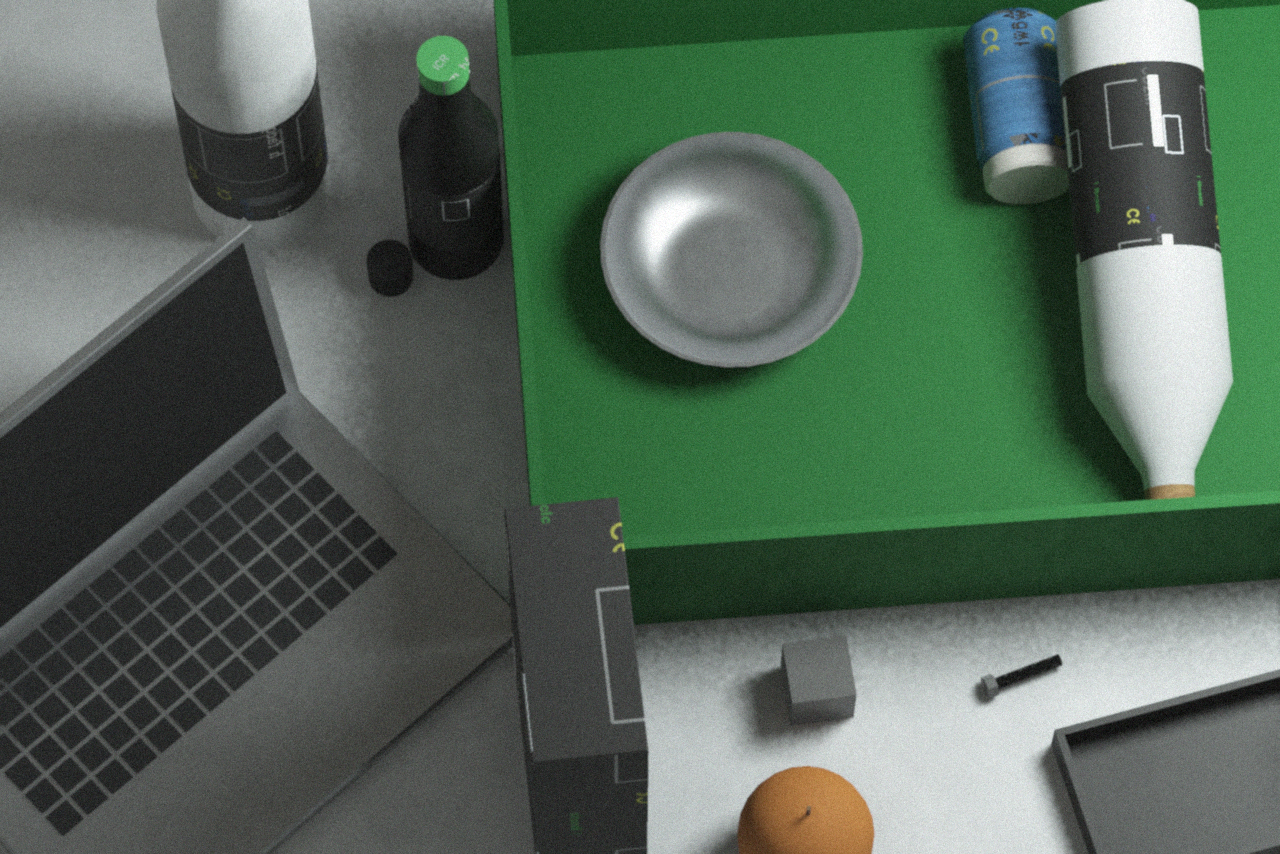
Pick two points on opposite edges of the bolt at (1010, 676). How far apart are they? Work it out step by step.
True span ≈ 5.1 cm
Opposite edges: (983, 688), (1060, 657)
Span in pixels = √((1060 − 983)² + (688 − 657)²) = 83 px
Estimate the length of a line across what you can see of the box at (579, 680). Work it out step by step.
True span ≈ 6.7 cm
Opposite edges: (517, 687), (639, 674)
Span in pixels = √((639 − 517)² + (687 − 674)²) = 123 px
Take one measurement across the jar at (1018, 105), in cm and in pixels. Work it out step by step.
True span ≈ 5.6 cm
Opposite edges: (971, 109), (1061, 102)
Span in pixels = √((1061 − 971)² + (109 − 102)²) = 90 px
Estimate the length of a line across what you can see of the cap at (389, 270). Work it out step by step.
True span ≈ 3.5 cm
Opposite edges: (386, 240), (393, 296)
Span in pixels = √((393 − 386)² + (296 − 240)²) = 56 px
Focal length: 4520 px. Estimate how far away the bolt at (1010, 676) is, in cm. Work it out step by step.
Depth = focal length × true span ÷ span in pixels = 4520 × 5.1 ÷ 83 = 277.7 cm
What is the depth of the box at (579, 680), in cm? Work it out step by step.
Depth = focal length × true span ÷ span in pixels = 4520 × 6.7 ÷ 123 = 246.2 cm
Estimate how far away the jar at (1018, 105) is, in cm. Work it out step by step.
Depth = focal length × true span ÷ span in pixels = 4520 × 5.6 ÷ 90 = 281.2 cm
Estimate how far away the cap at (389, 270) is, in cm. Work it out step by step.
Depth = focal length × true span ÷ span in pixels = 4520 × 3.5 ÷ 56 = 282.5 cm
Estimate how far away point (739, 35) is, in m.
2.871
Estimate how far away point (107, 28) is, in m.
2.884
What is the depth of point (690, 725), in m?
2.691
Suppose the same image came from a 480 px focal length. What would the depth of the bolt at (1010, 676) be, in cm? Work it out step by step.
Depth = focal length × true span ÷ span in pixels = 480 × 5.1 ÷ 83 = 29.5 cm
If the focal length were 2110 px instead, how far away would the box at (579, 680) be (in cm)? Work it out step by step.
Depth = focal length × true span ÷ span in pixels = 2110 × 6.7 ÷ 123 = 114.9 cm
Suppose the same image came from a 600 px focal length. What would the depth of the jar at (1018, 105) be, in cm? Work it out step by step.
Depth = focal length × true span ÷ span in pixels = 600 × 5.6 ÷ 90 = 37.3 cm
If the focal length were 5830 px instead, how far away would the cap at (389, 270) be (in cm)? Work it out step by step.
Depth = focal length × true span ÷ span in pixels = 5830 × 3.5 ÷ 56 = 364.4 cm
